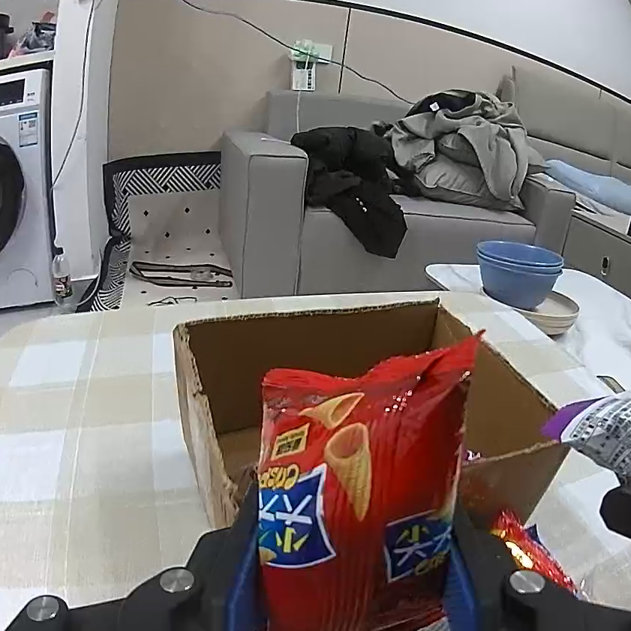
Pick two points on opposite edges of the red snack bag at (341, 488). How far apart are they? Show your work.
Real span ~ 4.1 cm
Endpoints: (259, 484), (456, 495)
Apparent span = sqrt((456 - 259)**2 + (495 - 484)**2) = 197 px
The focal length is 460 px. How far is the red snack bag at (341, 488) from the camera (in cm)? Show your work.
Distance from the camera = focal length * real span / apparent span = 460 * 4.1 / 197 = 9.6 cm
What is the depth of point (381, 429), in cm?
9.0
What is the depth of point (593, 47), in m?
2.488
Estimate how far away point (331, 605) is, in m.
0.092
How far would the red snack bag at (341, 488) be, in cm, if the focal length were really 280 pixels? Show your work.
Distance from the camera = focal length * real span / apparent span = 280 * 4.1 / 197 = 5.8 cm
